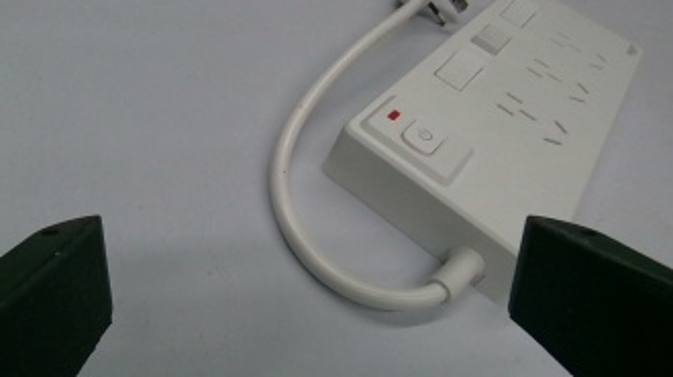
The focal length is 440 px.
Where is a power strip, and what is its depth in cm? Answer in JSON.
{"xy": [466, 153], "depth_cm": 16.4}
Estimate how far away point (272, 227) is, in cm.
15.8
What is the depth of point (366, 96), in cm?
21.3
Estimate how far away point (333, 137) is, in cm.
19.2
